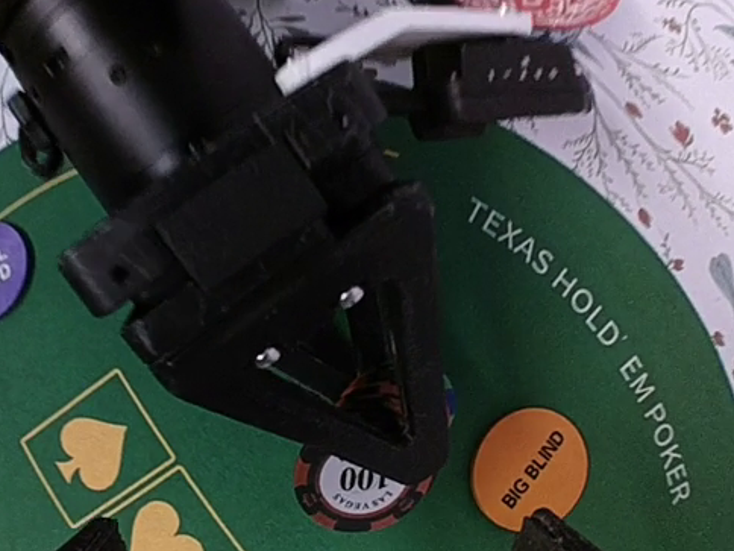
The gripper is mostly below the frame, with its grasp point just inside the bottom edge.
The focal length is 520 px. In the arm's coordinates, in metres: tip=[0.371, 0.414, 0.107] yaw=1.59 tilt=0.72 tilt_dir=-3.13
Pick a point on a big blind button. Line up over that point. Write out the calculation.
Big blind button: at (528, 466)
Spot straight below the gripper: (321, 512)
Offset right in the image ≈ 0.079 m
Offset up in the image ≈ 0.005 m
Image right, in the arm's axes = (cos(yaw), sin(yaw)) = (cos(1.59), sin(1.59)) = (-0.019, 1.000)
Image up, in the arm's axes = (-sin(yaw), cos(yaw)) = (-1.000, -0.019)
Move = offset right · image right + offset up · image up = 0.079 · (-0.019, 1.000) + 0.005 · (-1.000, -0.019) = (-0.007, 0.079) m
Goal = tip + move = (0.371, 0.414) + (-0.007, 0.079) = (0.364, 0.493) m
Distance to move = √((-0.007)² + 0.079²) = 0.079 m
Already lined up (within 0.02 m)? 0.079 ≥ 0.02, so no
